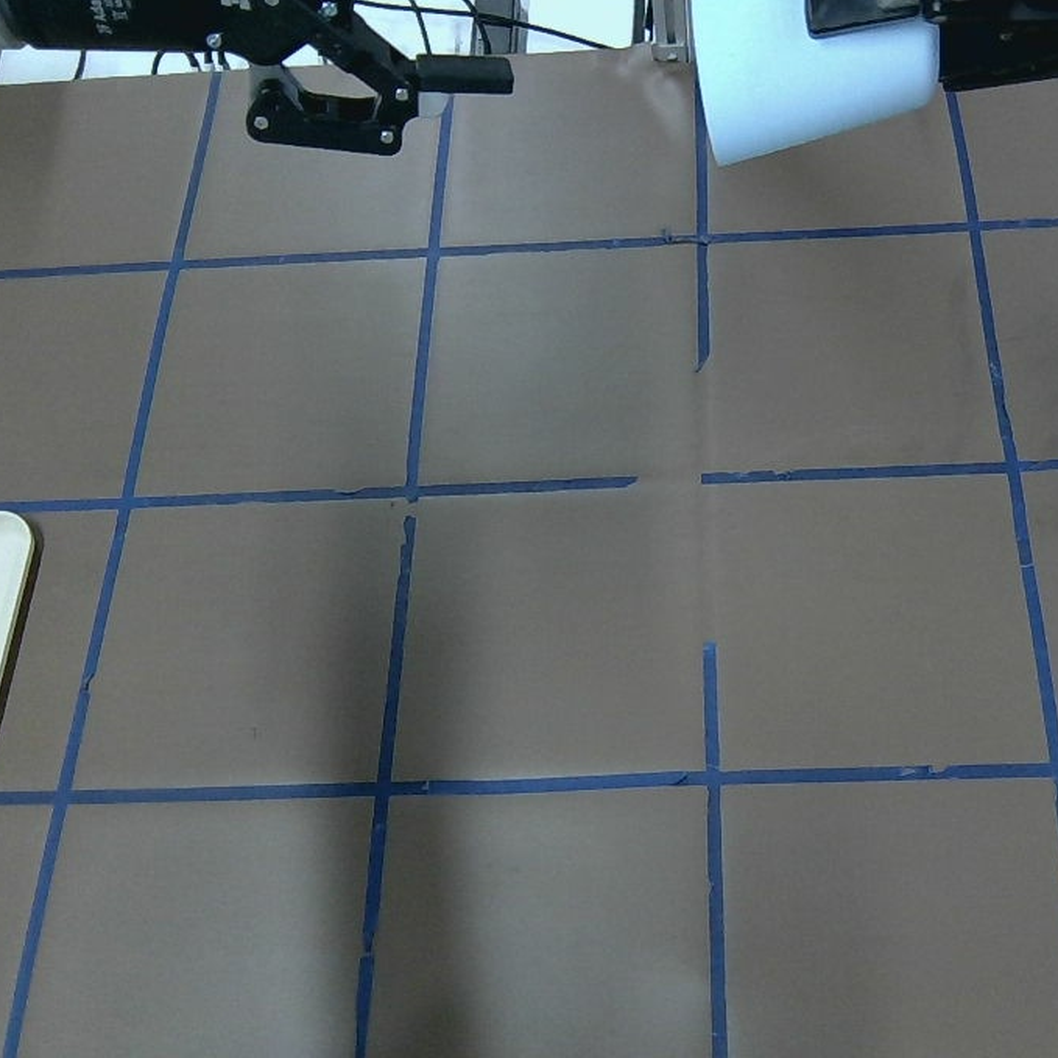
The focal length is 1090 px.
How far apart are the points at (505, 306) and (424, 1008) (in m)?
0.56
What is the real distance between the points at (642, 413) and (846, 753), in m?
0.32
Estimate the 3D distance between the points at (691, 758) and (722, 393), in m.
0.30
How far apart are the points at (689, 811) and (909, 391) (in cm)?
38.3
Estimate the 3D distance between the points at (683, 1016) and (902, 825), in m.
0.20
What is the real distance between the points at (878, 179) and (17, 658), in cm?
82.7
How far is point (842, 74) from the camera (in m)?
0.39
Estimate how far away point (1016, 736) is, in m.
0.79
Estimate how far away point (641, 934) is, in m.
0.74
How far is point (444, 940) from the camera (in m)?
0.75
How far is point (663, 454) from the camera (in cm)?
89.5
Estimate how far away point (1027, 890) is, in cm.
74.4
